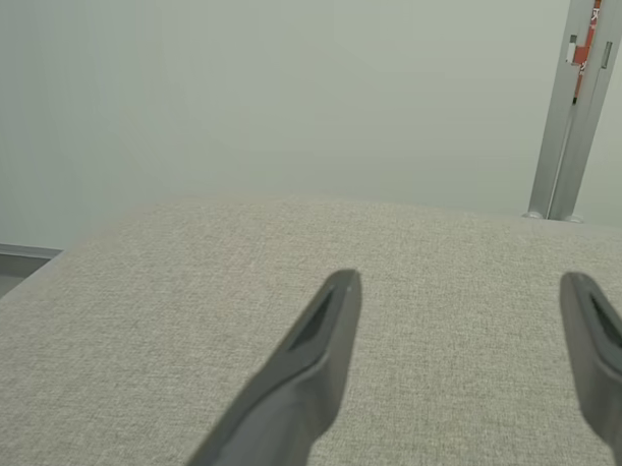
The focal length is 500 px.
Q: What's the camera depth reading for point x=6, y=151 in centimeters?
A: 92.9
Q: What's farther from the viewpoint: point x=138, y=174 or point x=409, y=432?
A: point x=138, y=174
Q: please estimate depth for point x=616, y=279
I need it in centimeters.
A: 32.6
Q: Can you tell me which is farther away, point x=287, y=106 or point x=44, y=314?
A: point x=287, y=106
Q: What distance is there between point x=138, y=174 and point x=287, y=106 in centimeters?
A: 27.8
Q: How far is point x=409, y=432 from point x=6, y=151 in centimeters?
A: 89.8
Q: How far is point x=106, y=81 from where the picture was taken in centimeters?
A: 82.7
